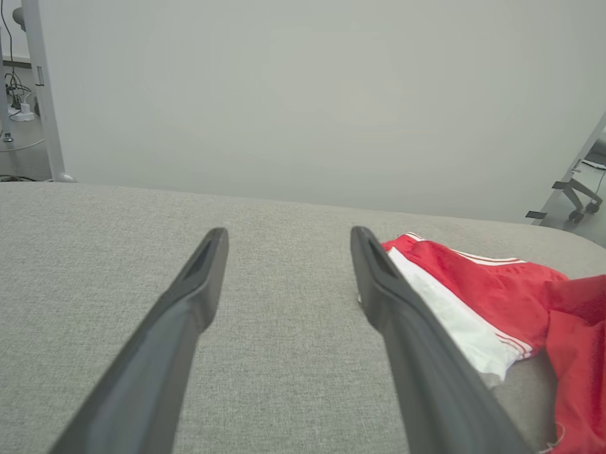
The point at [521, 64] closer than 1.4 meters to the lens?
Yes
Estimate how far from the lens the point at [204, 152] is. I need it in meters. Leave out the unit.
0.615
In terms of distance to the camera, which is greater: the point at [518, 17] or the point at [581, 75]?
point at [581, 75]
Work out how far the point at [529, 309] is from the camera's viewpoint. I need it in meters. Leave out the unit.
0.307
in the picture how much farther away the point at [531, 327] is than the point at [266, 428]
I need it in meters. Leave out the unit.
0.108
